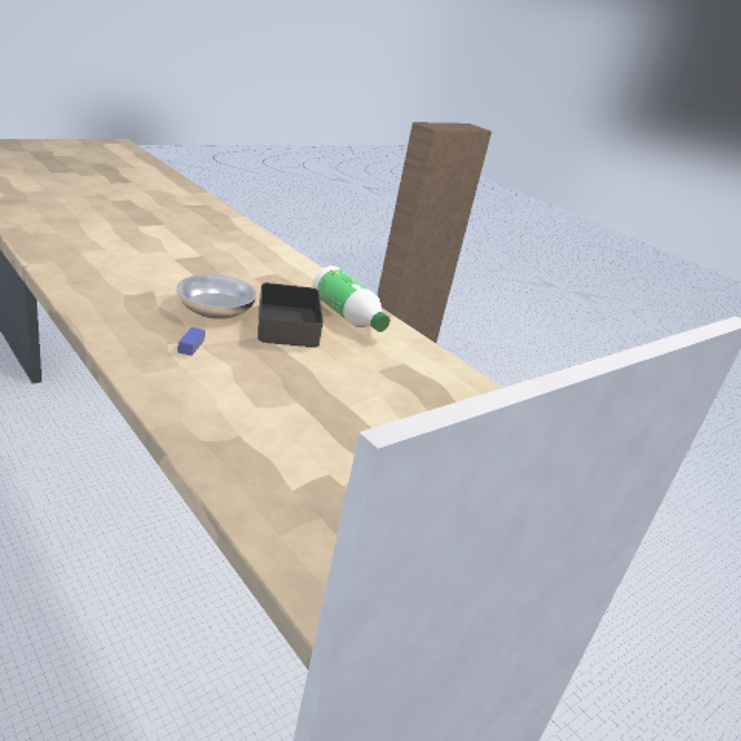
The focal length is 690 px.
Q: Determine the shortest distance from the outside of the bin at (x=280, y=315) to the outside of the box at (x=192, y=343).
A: 8.3cm.
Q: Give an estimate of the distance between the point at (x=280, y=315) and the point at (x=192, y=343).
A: 20.4cm.
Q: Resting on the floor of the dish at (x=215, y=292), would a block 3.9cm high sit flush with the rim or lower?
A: No.
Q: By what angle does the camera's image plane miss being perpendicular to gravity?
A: 61°.
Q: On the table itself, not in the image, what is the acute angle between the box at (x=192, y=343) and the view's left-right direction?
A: 82°.
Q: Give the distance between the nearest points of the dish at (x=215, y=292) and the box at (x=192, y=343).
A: 5.2cm.
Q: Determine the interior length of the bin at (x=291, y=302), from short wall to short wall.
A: 13.4cm.
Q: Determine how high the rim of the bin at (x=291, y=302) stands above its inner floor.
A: 3.9cm.
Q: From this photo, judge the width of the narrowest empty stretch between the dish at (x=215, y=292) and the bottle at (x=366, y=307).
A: 11.2cm.
